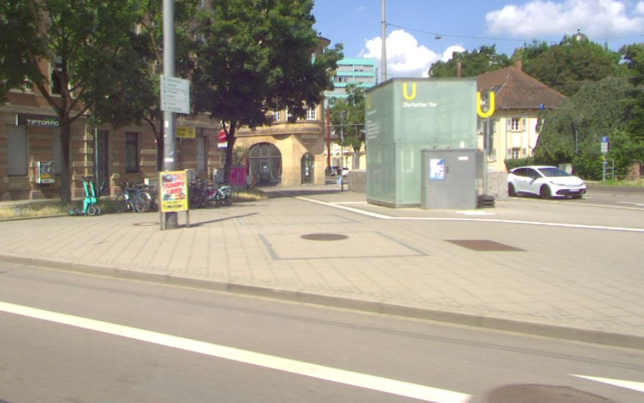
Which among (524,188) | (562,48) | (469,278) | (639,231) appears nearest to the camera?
(469,278)

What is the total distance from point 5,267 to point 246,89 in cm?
1913

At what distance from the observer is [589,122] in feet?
178

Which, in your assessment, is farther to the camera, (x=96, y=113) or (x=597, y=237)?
(x=96, y=113)

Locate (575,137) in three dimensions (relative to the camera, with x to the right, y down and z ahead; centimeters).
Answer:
(2293, -575, 5494)

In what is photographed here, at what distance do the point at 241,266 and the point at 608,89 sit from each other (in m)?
54.1

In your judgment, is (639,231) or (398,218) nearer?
(639,231)

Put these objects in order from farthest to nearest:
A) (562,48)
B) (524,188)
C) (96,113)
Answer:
1. (562,48)
2. (524,188)
3. (96,113)

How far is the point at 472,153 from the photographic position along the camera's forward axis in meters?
18.0

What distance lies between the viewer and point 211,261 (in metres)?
8.36

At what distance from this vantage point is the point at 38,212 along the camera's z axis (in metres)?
16.7

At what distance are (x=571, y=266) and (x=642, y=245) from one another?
3191mm

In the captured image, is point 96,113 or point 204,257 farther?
point 96,113

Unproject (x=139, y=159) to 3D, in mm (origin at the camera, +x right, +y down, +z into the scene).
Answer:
(-11015, -2388, 32436)

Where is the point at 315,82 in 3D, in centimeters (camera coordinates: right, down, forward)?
(-42, -647, 3152)

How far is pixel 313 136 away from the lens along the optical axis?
48938 millimetres

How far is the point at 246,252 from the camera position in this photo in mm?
9142

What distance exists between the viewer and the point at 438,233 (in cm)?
1179

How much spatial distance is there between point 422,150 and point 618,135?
136 ft

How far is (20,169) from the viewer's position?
25094mm

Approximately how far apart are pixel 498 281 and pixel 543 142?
53563 mm

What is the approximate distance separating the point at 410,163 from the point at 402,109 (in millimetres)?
1711

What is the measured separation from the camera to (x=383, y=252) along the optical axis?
9370mm
